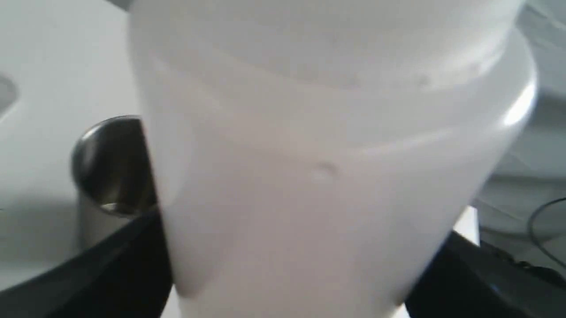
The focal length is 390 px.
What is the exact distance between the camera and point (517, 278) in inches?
3.02

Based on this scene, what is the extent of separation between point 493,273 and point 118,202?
37.5 cm

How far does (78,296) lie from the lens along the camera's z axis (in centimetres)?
6.7

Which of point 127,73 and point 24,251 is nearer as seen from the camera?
point 24,251

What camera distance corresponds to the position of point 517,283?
0.244ft

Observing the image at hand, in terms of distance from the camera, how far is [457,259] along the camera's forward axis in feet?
0.278

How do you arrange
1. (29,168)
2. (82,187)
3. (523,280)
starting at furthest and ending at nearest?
(29,168), (82,187), (523,280)

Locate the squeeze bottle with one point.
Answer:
(319, 168)

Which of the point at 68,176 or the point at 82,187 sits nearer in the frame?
the point at 82,187

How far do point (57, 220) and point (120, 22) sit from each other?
1.020 ft

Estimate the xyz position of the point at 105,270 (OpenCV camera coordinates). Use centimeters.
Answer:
(-3.5, 2.4, 7.8)

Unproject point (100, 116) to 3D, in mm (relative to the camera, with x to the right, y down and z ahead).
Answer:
(-211, -38, 458)

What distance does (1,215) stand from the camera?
353 mm

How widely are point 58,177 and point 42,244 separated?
7.0 centimetres

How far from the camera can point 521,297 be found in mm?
68

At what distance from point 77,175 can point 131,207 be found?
11.1 centimetres

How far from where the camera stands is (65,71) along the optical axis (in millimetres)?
470

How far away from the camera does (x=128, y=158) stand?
35.1cm
